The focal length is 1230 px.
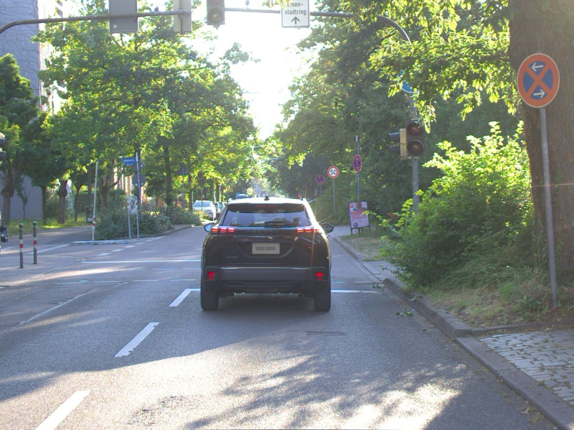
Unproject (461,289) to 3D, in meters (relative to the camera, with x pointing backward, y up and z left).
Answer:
(-17.78, -1.07, -2.53)

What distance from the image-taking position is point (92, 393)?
9834 mm

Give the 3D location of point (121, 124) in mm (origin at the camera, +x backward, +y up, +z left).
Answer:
(-53914, 3927, 7278)

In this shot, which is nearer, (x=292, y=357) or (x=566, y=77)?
(x=292, y=357)

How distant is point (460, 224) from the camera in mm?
18570

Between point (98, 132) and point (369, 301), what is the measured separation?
1435 inches

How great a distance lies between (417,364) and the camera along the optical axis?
1178cm

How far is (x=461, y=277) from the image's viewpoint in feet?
59.8

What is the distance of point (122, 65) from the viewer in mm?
55542

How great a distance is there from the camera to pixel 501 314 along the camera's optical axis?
14.0m

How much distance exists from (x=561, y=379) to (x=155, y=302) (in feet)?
30.5

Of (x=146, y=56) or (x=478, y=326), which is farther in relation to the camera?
(x=146, y=56)

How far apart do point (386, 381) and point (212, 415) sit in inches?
87.9

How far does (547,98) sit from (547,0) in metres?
1.07

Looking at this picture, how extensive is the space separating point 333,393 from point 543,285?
5389 mm

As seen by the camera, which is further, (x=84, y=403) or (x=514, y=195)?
(x=514, y=195)

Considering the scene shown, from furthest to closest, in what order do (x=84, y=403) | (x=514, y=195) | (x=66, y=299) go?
(x=66, y=299), (x=514, y=195), (x=84, y=403)

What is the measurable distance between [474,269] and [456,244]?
0.68 metres

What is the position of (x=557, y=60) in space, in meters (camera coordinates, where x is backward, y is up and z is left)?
(-13.39, 1.67, -2.95)

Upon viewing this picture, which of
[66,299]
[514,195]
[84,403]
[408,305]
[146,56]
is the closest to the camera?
[84,403]

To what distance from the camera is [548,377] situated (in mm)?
10546

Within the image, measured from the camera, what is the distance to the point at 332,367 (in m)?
11.5

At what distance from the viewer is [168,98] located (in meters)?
53.3
